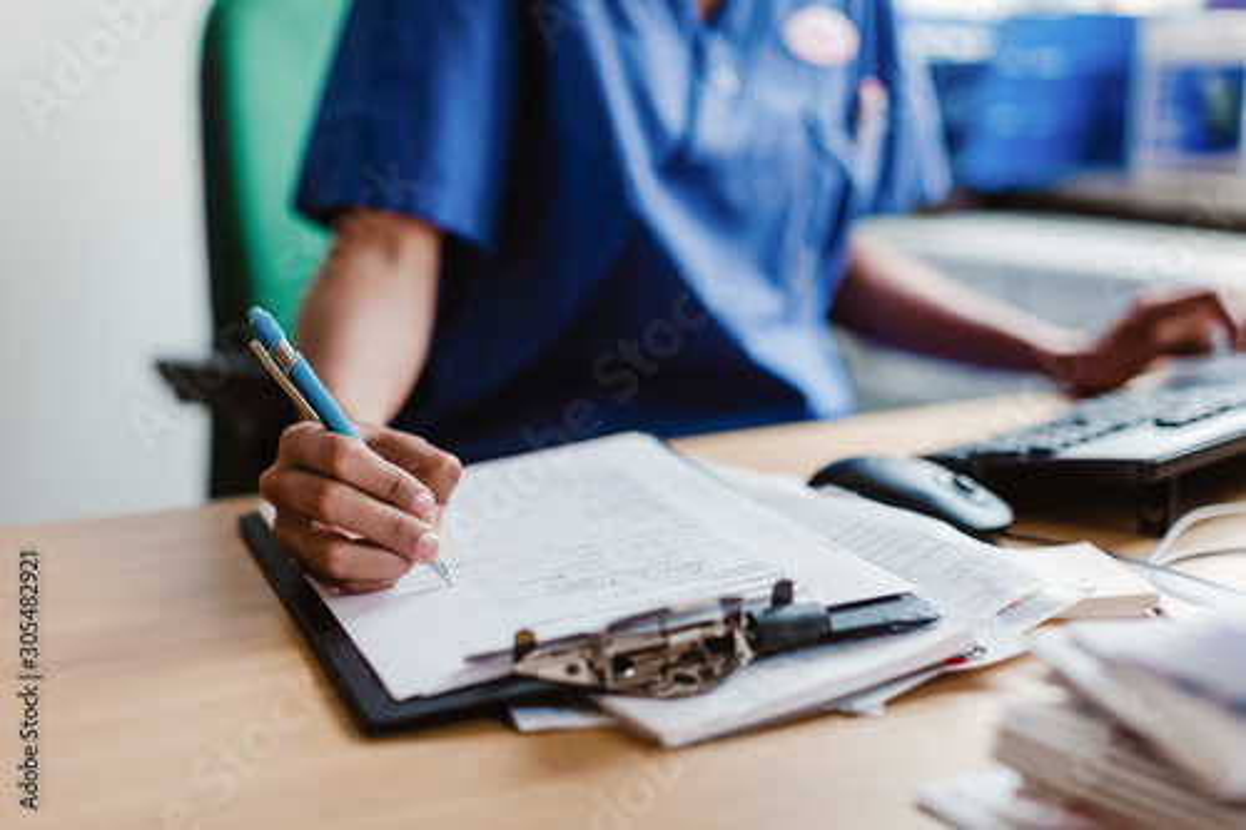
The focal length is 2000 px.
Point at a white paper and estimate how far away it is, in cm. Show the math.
Pixel: (584, 559)
Edge pixels: (330, 604), (908, 584)
Size in the image = √((908 - 330)² + (604 - 584)²) = 578 px
Actual size ≈ 23.1 cm
Distance = focal length · actual size / size in the image = 2000 · 23.1 / 578 = 79.9 cm
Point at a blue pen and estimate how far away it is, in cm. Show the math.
Pixel: (305, 387)
Edge pixels: (250, 312), (452, 584)
Size in the image = √((452 - 250)² + (584 - 312)²) = 339 px
Actual size ≈ 13.6 cm
Distance = focal length · actual size / size in the image = 2000 · 13.6 / 339 = 80.2 cm
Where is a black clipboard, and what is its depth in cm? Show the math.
Pixel: (360, 669)
Edge pixels: (240, 532), (564, 701)
Size in the image = √((564 - 240)² + (701 - 532)²) = 365 px
Actual size ≈ 13.2 cm
Distance = focal length · actual size / size in the image = 2000 · 13.2 / 365 = 72.3 cm
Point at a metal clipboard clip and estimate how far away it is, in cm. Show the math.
Pixel: (703, 641)
Edge pixels: (514, 671), (933, 611)
Size in the image = √((933 - 514)² + (671 - 611)²) = 423 px
Actual size ≈ 14.9 cm
Distance = focal length · actual size / size in the image = 2000 · 14.9 / 423 = 70.4 cm
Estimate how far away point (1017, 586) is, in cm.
76.7
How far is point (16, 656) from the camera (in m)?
0.773
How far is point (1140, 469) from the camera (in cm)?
88.3
